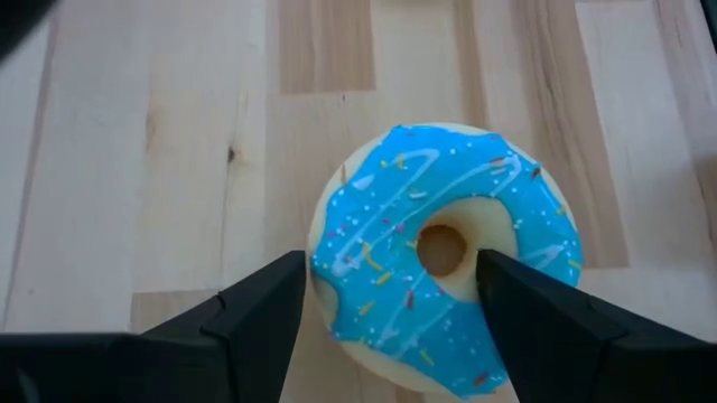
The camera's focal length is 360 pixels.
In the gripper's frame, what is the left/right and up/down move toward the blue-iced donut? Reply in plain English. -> 0.012 metres to the right and 0.029 metres up in the tool frame.
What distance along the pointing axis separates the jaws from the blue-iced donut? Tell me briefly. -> 0.009 metres forward.
